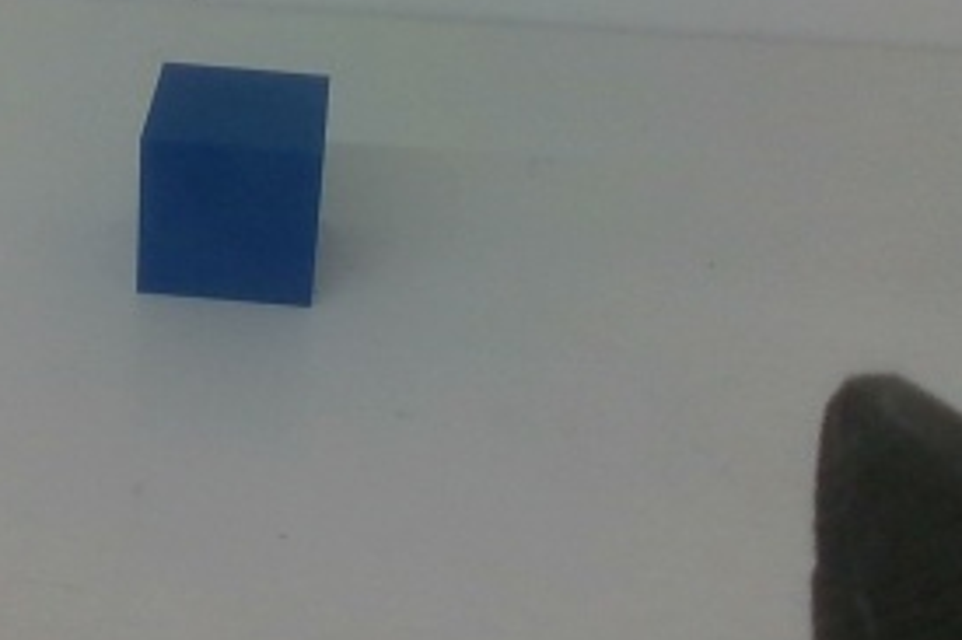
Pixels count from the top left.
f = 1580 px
> Does the blue cube at (239, 120) stretch wider than 98 mm? (yes/no)
No.
> What distance is the blue cube at (239, 120) from the camera at?
447 mm.
